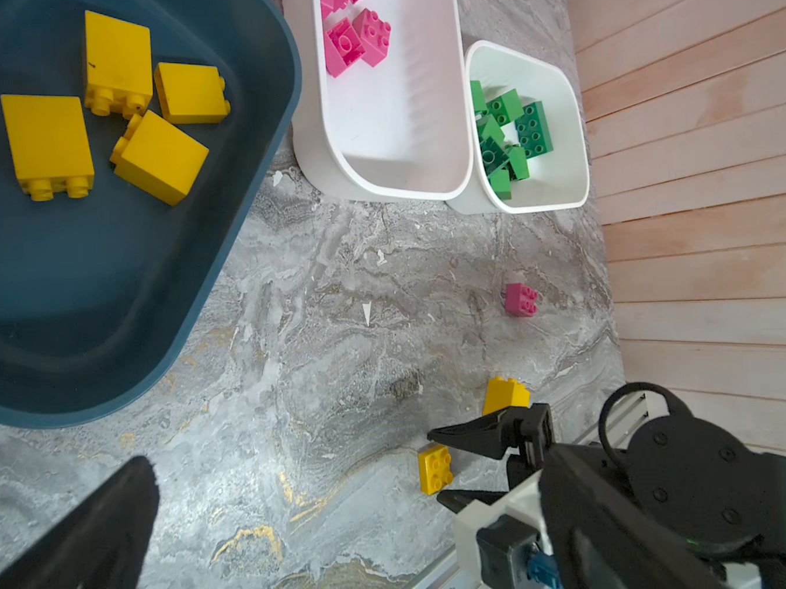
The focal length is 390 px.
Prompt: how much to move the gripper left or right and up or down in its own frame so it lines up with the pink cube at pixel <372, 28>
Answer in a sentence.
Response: It's 2.8 centimetres right and 9.6 centimetres up in the gripper's frame.

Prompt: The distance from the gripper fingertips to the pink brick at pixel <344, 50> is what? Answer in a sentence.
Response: From the end effector fingertips to the pink brick at pixel <344, 50> it is 31.5 centimetres.

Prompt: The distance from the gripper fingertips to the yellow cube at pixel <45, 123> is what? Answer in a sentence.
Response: From the end effector fingertips to the yellow cube at pixel <45, 123> it is 21.0 centimetres.

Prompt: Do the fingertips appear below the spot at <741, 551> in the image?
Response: No.

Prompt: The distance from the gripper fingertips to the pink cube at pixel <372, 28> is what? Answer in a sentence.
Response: From the end effector fingertips to the pink cube at pixel <372, 28> it is 35.2 centimetres.

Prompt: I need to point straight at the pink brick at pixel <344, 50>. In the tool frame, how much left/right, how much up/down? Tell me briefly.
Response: Go 0.3 centimetres right and 8.0 centimetres up.

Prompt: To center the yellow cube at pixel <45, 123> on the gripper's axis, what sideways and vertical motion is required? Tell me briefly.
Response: The gripper should go 14.7 centimetres left and 5.3 centimetres up.

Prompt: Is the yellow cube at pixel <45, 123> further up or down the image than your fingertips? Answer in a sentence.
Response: The yellow cube at pixel <45, 123> is further up in the image.

